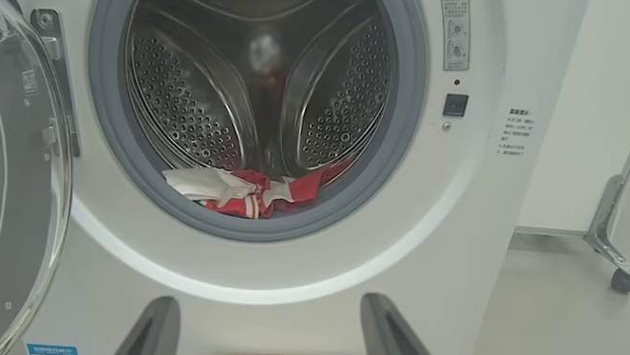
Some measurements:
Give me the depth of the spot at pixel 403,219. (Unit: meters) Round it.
around 0.53 meters
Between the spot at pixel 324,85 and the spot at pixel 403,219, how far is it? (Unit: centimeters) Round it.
around 34 centimeters
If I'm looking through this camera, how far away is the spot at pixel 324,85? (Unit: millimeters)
around 804 millimeters
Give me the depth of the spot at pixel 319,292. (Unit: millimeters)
around 561 millimeters
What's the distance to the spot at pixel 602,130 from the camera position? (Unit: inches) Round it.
around 47 inches
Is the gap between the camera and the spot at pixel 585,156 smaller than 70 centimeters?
nope
